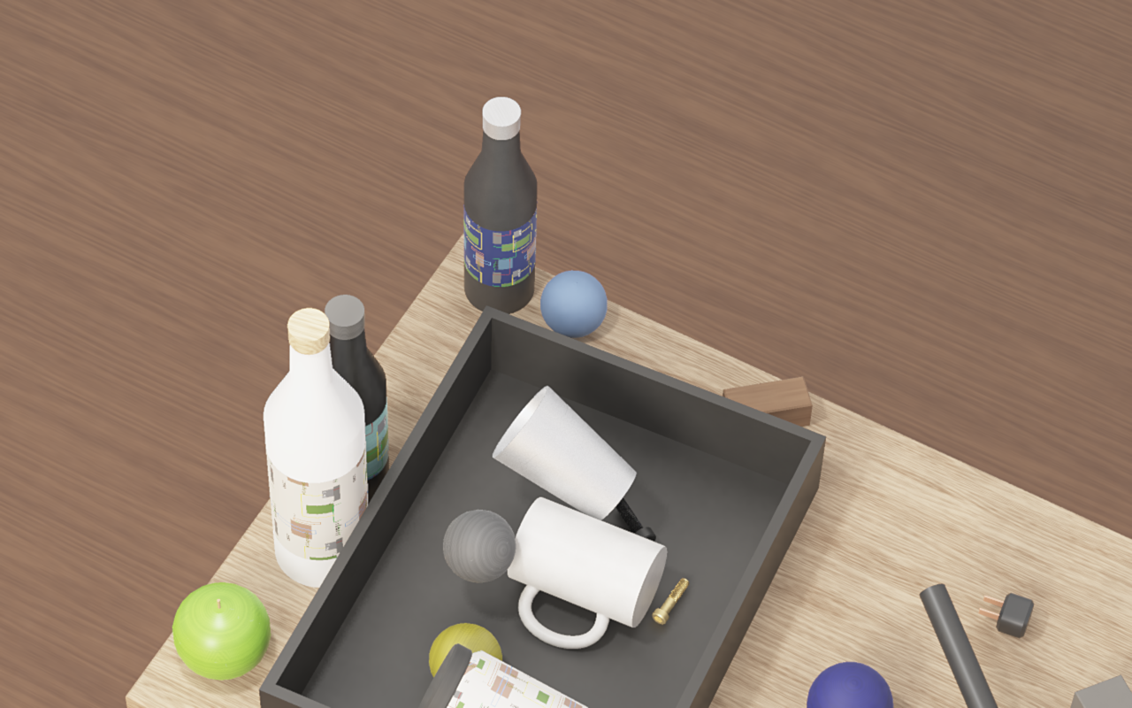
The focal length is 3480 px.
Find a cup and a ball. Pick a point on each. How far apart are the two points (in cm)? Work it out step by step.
Cup: at (564, 456), depth ≈ 271.5 cm
Ball: at (573, 303), depth ≈ 287.4 cm
Gap across the image ≈ 12.1 cm
Depth gap = 287.4 − 271.5 = 15.9 cm
Straight-line distance = √(gap across the image² + depth gap²) = √(12.1² + 15.9²) = 20.0 cm
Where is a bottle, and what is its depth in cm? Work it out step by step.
Pixel: (500, 215)
Edge pixels: (463, 204), (536, 206)
Size in the image = √((536 − 463)² + (206 − 204)²) = 73 px
Actual size ≈ 5.9 cm
Depth = focal length × actual size / size in the image = 3480 × 5.9 / 73 = 281.3 cm
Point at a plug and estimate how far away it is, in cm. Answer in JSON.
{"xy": [1011, 614], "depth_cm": 273.8}
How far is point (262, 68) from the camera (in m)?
4.305
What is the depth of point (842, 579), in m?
2.783
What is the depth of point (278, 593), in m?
2.763
